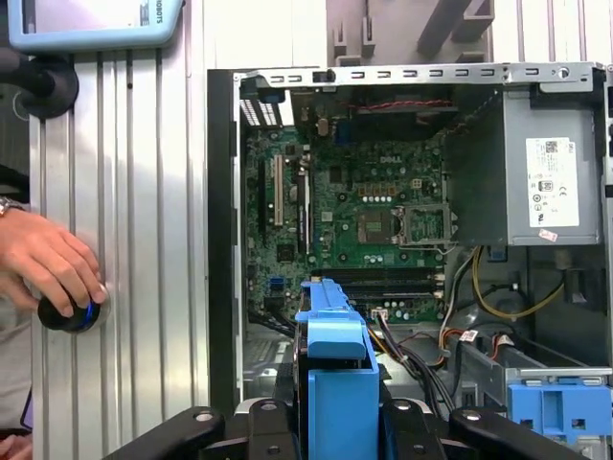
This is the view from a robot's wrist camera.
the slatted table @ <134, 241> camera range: 49.7 cm
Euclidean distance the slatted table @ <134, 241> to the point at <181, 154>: 12.9 cm
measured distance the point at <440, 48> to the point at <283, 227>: 30.5 cm
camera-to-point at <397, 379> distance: 47.5 cm
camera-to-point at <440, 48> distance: 48.3 cm
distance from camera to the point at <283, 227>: 47.2 cm
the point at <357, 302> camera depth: 45.8 cm
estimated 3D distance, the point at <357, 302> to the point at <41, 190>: 44.3 cm
